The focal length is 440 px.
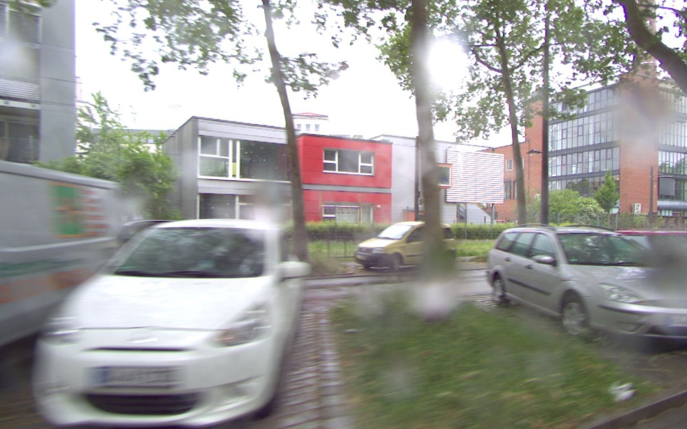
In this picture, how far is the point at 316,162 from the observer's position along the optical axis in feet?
97.9

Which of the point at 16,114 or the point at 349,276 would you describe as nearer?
the point at 349,276

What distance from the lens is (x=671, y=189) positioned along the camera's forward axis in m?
54.1

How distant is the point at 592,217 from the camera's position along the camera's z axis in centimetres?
3867

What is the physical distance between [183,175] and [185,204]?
1989mm

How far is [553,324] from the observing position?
7.05m

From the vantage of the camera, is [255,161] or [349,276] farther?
[255,161]

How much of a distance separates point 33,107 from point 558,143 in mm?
56546

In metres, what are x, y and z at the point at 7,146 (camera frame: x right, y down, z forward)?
(-15.54, -3.03, 20.31)

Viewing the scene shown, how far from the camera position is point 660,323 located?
5032 millimetres

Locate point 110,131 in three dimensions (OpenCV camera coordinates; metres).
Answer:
(-18.92, -6.43, 35.77)

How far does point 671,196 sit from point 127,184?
59.5m

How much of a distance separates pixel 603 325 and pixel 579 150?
56.4 meters

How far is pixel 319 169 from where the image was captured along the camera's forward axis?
98.4 ft

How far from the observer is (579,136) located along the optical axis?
5959 centimetres

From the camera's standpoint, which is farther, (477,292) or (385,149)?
(385,149)

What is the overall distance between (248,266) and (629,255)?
4420mm

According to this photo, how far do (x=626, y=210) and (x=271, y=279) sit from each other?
150 ft

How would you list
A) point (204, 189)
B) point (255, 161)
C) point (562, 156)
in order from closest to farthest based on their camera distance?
point (204, 189) → point (255, 161) → point (562, 156)

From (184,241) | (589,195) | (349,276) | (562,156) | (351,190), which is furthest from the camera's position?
(562,156)

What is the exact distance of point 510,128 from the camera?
60.2ft

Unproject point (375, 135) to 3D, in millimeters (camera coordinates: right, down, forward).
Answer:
(2314, -5618, 32999)

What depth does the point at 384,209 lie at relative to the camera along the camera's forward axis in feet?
106
